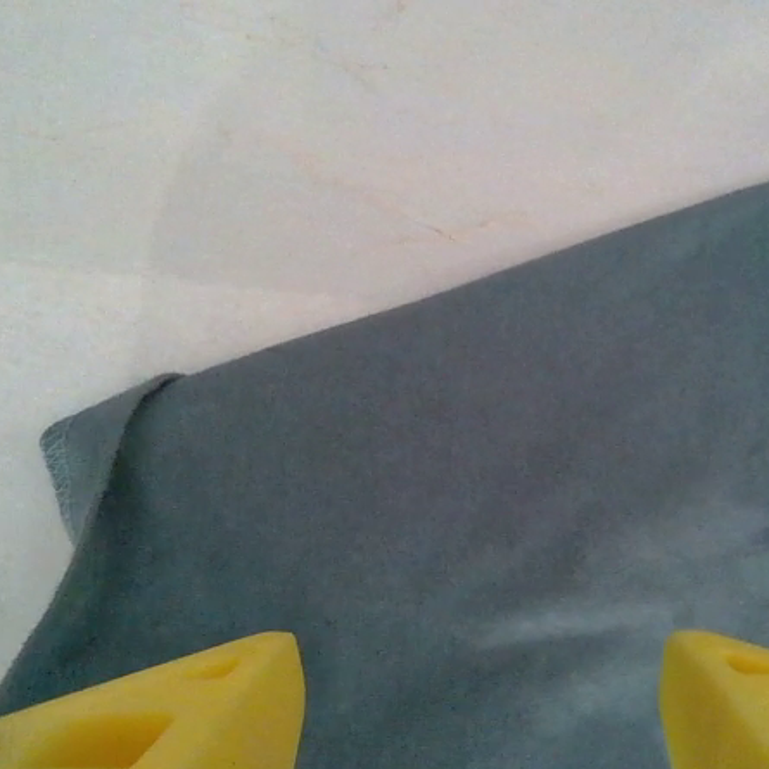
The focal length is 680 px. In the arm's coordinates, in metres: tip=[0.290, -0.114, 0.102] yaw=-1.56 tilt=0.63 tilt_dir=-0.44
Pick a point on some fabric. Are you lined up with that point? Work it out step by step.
Fabric: pixel (733, 415)
Where the gripper would land, going straight down: (380, 587)
Error right in the picture ≈ 0.108 m
Error up in the picture ≈ 0.047 m
Picture right, in the arm's axes = (cos(yaw), sin(yaw)) = (cos(-1.56), sin(-1.56)) = (0.011, -1.000)
Picture up, in the arm's axes = (-sin(yaw), cos(yaw)) = (1.000, 0.011)
Move = error right · picture right + error up · picture up = 0.108 · (0.011, -1.000) + 0.047 · (1.000, 0.011) = (0.048, -0.107) m
Target = tip + move = (0.290, -0.114) + (0.048, -0.107) = (0.338, -0.221) m
Distance to move = √(0.048² + (-0.107)²) = 0.117 m
Lined up (within 0.02 m)? 0.117 ≥ 0.02, so no
